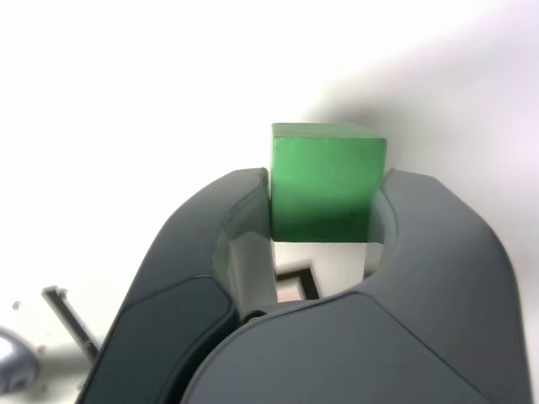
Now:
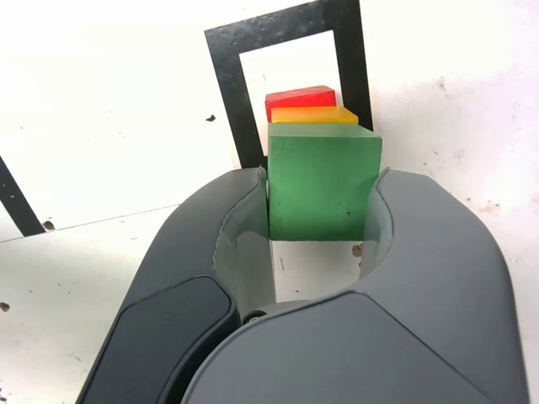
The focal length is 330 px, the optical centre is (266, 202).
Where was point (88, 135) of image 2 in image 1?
hidden
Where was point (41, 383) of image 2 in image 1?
out of view
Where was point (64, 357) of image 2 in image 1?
out of view
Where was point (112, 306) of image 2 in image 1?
out of view
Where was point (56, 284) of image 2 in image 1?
out of view
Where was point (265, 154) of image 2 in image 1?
hidden
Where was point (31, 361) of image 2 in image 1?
out of view
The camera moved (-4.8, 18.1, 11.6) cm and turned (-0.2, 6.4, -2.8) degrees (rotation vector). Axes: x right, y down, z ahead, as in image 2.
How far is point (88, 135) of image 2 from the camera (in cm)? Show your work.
In image 1: hidden, so can't triangulate
Depth by eye ≈ 23.2 cm
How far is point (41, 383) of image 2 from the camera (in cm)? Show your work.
In image 1: out of view, so can't triangulate
Depth by eye ≈ 33.6 cm
